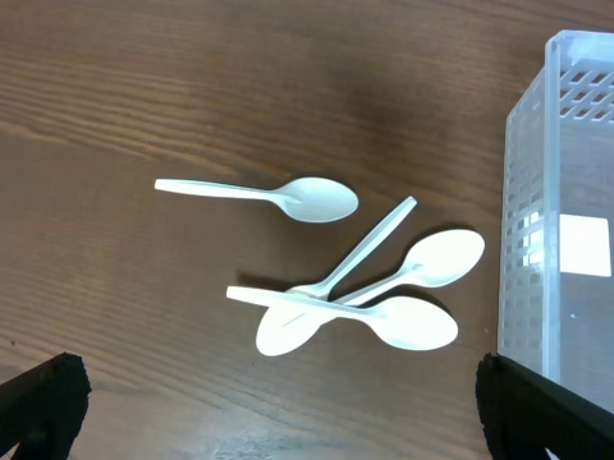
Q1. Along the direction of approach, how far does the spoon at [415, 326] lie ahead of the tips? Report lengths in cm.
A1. Approximately 17.2 centimeters.

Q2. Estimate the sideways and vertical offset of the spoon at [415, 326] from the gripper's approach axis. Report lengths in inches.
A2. Right: 4.0 inches, down: 4.9 inches.

